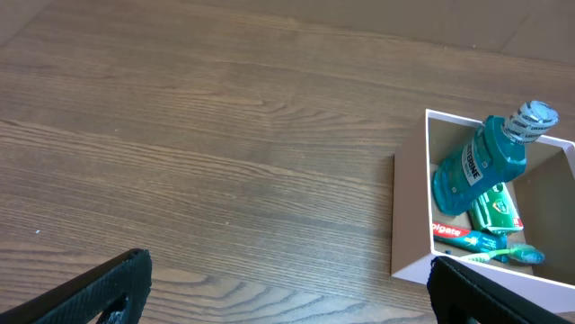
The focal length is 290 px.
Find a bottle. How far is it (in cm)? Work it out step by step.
Location: (488, 163)
Endpoints: (439, 209), (546, 105)
Size in the image = sqrt((546 - 439)^2 + (209 - 105)^2) = 149 px
Real size ≈ 17.3 cm
Depth = focal length * real size / size in the image = 290 * 17.3 / 149 = 33.7 cm
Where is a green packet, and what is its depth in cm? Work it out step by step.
Location: (494, 215)
Endpoints: (472, 223), (513, 205)
Size in the image = sqrt((513 - 472)^2 + (223 - 205)^2) = 45 px
Real size ≈ 6.1 cm
Depth = focal length * real size / size in the image = 290 * 6.1 / 45 = 39.3 cm
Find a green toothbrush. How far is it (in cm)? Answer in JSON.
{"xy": [524, 253], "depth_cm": 35.5}
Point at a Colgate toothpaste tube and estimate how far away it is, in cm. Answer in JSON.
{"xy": [473, 241], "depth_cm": 36.6}
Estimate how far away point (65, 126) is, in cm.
42.5
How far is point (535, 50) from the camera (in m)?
0.60
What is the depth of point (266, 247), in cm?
35.7
